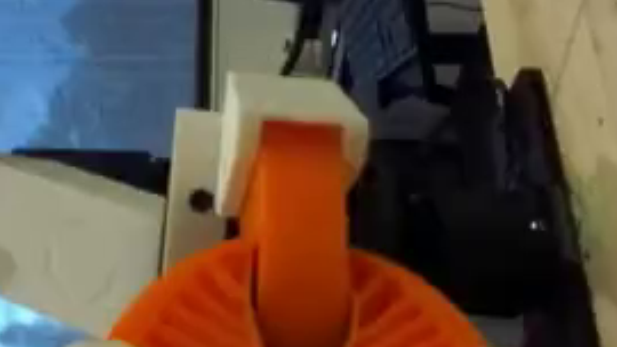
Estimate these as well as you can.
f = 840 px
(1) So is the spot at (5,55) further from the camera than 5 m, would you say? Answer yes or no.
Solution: no
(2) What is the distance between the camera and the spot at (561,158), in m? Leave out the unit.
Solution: 0.437
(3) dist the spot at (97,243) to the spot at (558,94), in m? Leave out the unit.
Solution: 0.259
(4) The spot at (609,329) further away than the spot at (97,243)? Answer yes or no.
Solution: yes
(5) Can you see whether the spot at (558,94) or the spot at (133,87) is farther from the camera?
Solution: spot at (133,87)
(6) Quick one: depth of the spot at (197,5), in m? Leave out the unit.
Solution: 2.170
